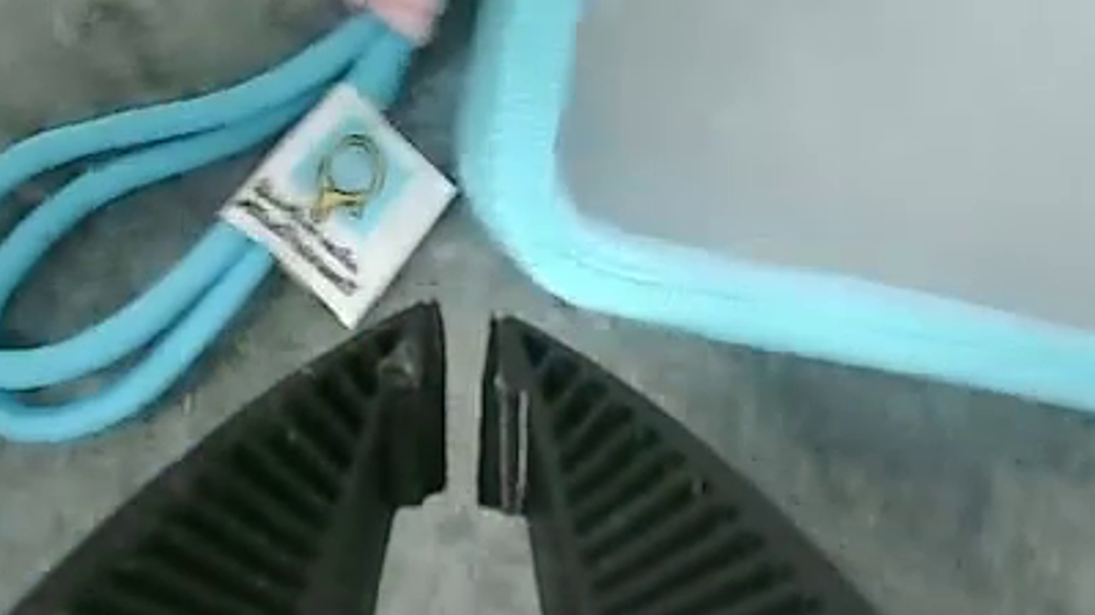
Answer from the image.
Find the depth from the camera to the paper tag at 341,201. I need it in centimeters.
I'd estimate 20.8 cm.
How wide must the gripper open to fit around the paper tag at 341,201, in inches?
Approximately 1.1 in.
